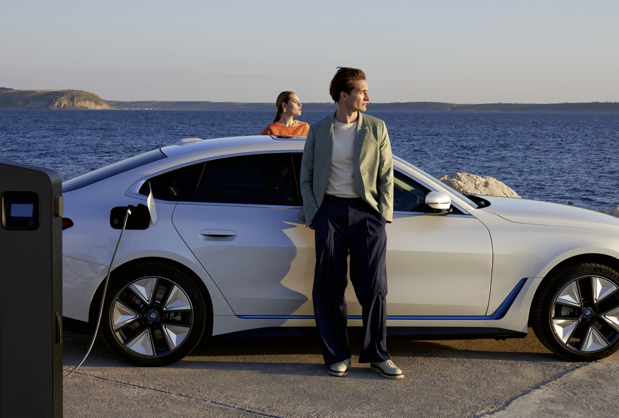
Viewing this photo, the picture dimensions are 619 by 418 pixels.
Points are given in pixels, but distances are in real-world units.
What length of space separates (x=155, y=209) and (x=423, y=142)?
7335 cm

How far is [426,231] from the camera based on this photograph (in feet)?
18.2

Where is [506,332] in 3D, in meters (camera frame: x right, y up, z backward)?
(1.35, -0.85, -5.63)

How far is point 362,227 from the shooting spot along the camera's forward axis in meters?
5.24

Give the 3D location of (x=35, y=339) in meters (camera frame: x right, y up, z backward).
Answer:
(-1.35, -0.64, -4.11)

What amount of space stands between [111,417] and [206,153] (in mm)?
1901

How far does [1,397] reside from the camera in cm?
418

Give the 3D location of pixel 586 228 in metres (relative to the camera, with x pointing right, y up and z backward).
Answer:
(1.93, -0.13, -5.71)

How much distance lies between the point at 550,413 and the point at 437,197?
153cm

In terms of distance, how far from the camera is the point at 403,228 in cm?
552

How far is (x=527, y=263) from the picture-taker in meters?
5.57

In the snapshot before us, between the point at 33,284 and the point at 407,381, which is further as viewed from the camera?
the point at 407,381

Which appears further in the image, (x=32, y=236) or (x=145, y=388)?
(x=145, y=388)

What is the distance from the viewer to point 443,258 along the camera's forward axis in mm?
5513

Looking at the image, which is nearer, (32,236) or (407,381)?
(32,236)

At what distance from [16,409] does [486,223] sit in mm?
3174

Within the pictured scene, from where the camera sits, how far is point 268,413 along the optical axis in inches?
182

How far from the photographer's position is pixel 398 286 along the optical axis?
552 cm

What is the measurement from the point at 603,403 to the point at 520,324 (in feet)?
2.95

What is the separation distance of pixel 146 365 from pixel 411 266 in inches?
74.4

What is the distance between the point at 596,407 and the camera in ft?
15.6
